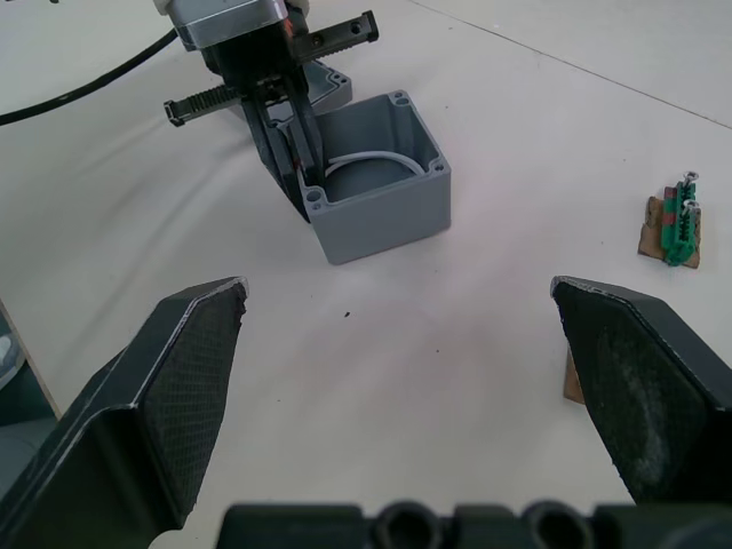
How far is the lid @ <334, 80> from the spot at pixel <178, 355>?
28.7 centimetres
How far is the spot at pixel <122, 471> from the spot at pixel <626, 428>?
7.9 centimetres
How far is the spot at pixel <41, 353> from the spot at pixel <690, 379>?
29.0 centimetres
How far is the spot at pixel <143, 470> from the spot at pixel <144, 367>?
1.4 centimetres
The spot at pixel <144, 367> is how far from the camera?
6.4 centimetres
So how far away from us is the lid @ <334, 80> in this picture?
31.5 centimetres
